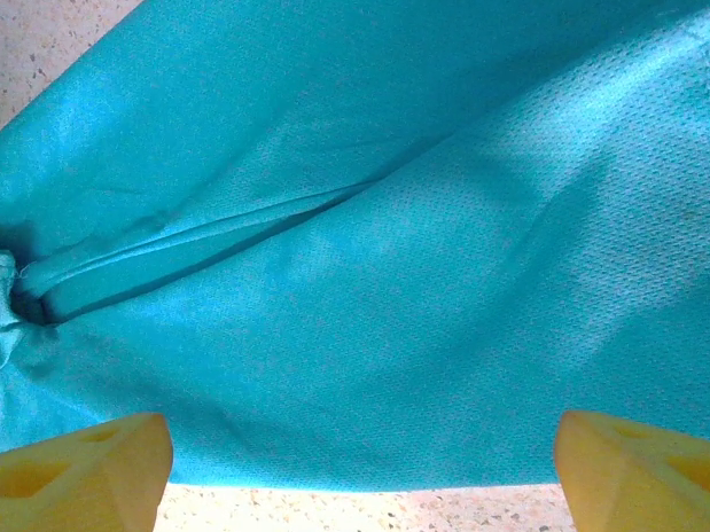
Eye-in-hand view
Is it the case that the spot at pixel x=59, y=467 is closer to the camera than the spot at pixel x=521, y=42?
Yes.
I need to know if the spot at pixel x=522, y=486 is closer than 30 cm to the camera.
Yes.
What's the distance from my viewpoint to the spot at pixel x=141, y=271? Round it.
Approx. 22 cm.
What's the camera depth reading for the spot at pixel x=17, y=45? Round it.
Approx. 24 cm.
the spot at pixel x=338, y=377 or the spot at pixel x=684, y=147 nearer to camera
The spot at pixel x=684, y=147.
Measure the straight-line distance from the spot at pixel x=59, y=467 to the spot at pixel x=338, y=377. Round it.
Approx. 12 cm.
